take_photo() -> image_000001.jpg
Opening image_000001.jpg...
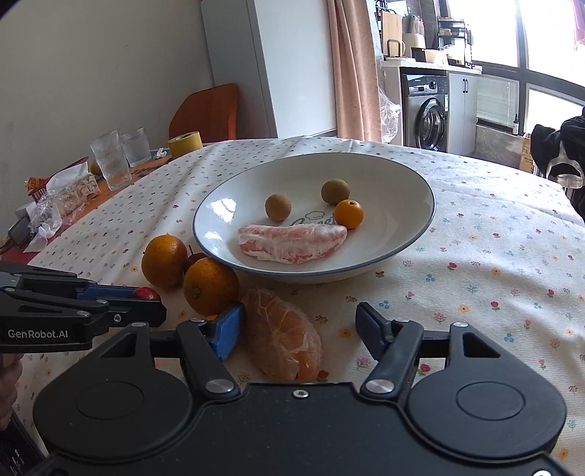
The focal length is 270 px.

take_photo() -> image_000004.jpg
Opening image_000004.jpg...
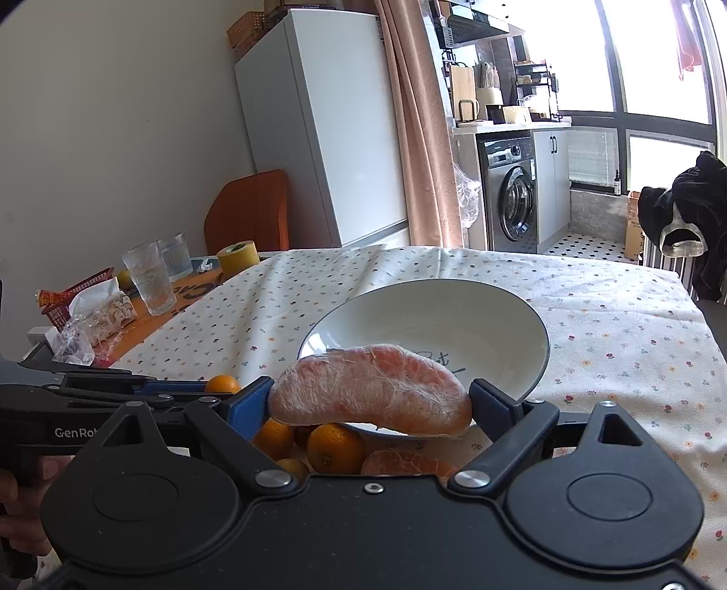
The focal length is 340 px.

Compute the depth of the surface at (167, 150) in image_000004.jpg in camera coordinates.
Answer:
1.105 m.
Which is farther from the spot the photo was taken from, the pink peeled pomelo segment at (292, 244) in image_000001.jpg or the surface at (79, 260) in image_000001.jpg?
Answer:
The surface at (79, 260) in image_000001.jpg.
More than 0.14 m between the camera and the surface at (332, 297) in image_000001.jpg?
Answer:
Yep.
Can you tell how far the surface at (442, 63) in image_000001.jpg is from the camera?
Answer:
1.431 m.
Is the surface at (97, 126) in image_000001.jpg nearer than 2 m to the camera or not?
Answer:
Yep.
